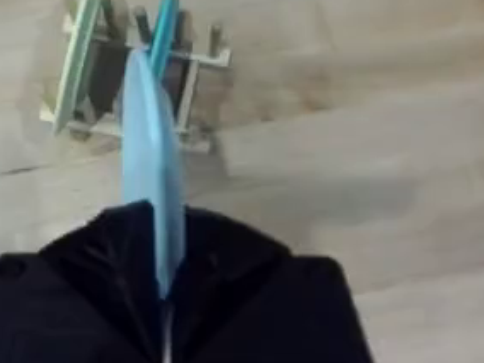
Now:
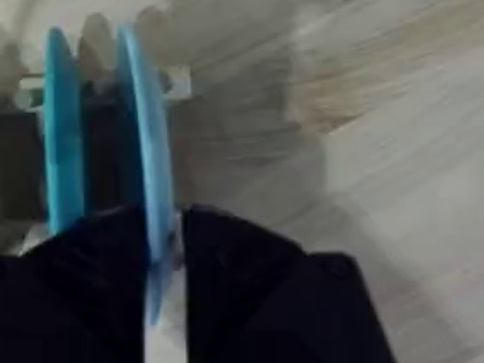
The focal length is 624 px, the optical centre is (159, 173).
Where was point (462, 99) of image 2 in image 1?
[400, 116]
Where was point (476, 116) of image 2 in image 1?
[407, 129]
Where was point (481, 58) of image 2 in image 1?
[416, 95]
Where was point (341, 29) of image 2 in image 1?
[334, 54]
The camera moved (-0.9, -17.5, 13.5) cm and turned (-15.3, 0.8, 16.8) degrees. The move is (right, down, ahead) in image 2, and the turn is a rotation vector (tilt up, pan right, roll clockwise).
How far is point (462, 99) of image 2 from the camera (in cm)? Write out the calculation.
Match in image 1: (400, 116)
Lens distortion: small
Without the rotation = (400, 116) rotated by (15.3, -0.8, -16.8) degrees = (354, -131)
Shift in y = -131 − 99 = -230 px
Pixels from centre = -131 − 173 = -304 px
Depth = (focal length × move down − pixels from centre × move ahead) ÷ shift = (624 × (-17.5) − (-304) × 13.5) ÷ (-230) = (-10920 − (-4104)) ÷ (-230) = -6816 ÷ (-230) = 29.6 cm
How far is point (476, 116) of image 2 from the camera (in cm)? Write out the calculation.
Match in image 1: (407, 129)
Lens distortion: small
Without the rotation = (407, 129) rotated by (15.3, -0.8, -16.8) degrees = (364, -118)
Shift in y = -118 − 116 = -234 px
Pixels from centre = -118 − 173 = -291 px
Depth = (focal length × move down − pixels from centre × move ahead) ÷ shift = (624 × (-17.5) − (-291) × 13.5) ÷ (-234) = (-10920 − (-3928.5)) ÷ (-234) = -6991.5 ÷ (-234) = 29.9 cm
